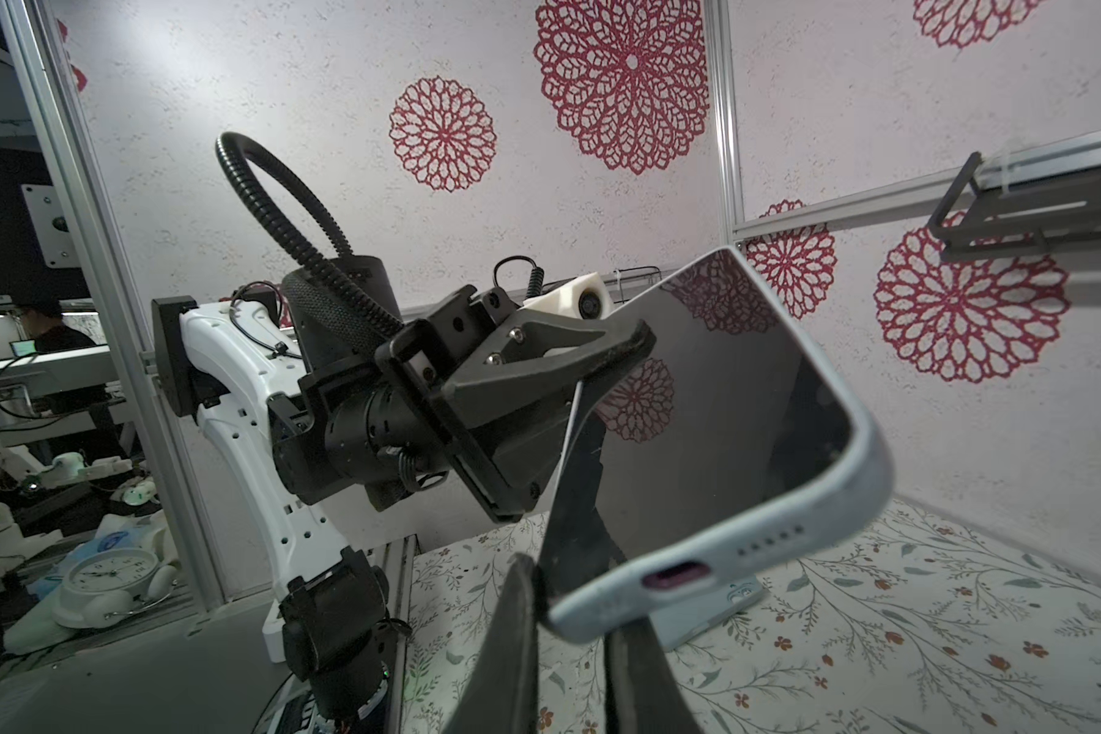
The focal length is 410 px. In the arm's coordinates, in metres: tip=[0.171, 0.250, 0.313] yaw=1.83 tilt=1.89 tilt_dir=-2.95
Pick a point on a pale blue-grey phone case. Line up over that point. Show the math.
Pale blue-grey phone case: pixel (792, 527)
Going straight down, the gripper lands at: (577, 593)
Gap right in the picture ≈ 0.040 m
Gap up in the picture ≈ -0.025 m (measured in the arm's xy plane; from this camera angle, the point appears above the landing spot)
Picture right, in the arm's axes = (cos(yaw), sin(yaw)) = (cos(1.83), sin(1.83)) = (-0.256, 0.967)
Picture up, in the arm's axes = (-sin(yaw), cos(yaw)) = (-0.967, -0.256)
Move = gap right * picture right + gap up * picture up = 0.040 * (-0.256, 0.967) + (-0.025) * (-0.967, -0.256) = (0.014, 0.045) m
Goal = tip + move = (0.171, 0.250) + (0.014, 0.045) = (0.185, 0.295) m
Distance to move = sqrt(0.014^2 + 0.045^2) = 0.047 m
Lined up before the move (within 0.02 m)? 0.047 >= 0.02, so no
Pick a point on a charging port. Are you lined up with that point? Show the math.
Charging port: pixel (679, 576)
Going straight down, the gripper lands at: (577, 593)
Gap right in the picture ≈ 0.022 m
Gap up in the picture ≈ -0.020 m (measured in the arm's xy plane; from this camera angle, the point appears above the landing spot)
Picture right, in the arm's axes = (cos(yaw), sin(yaw)) = (cos(1.83), sin(1.83)) = (-0.256, 0.967)
Picture up, in the arm's axes = (-sin(yaw), cos(yaw)) = (-0.967, -0.256)
Move = gap right * picture right + gap up * picture up = 0.022 * (-0.256, 0.967) + (-0.020) * (-0.967, -0.256) = (0.014, 0.026) m
Goal = tip + move = (0.171, 0.250) + (0.014, 0.026) = (0.185, 0.276) m
Distance to move = sqrt(0.014^2 + 0.026^2) = 0.030 m
Lined up (within 0.02 m)? 0.030 >= 0.02, so no
